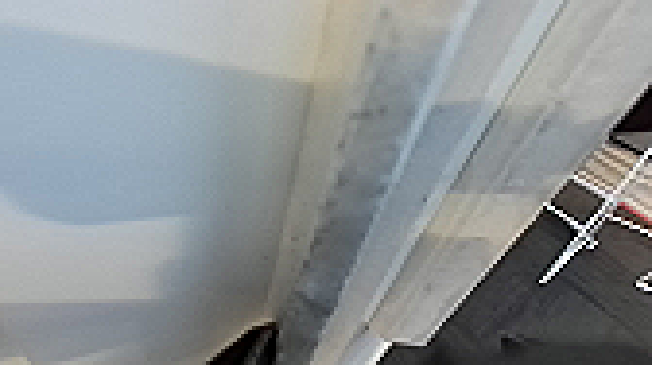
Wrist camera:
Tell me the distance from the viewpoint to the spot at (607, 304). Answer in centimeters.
152.1 cm
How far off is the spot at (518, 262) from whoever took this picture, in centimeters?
161.1 cm
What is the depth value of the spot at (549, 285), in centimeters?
153.7 cm
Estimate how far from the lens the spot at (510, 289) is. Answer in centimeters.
147.1 cm
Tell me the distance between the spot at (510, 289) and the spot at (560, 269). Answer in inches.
14.8 in
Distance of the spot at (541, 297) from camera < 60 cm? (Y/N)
N
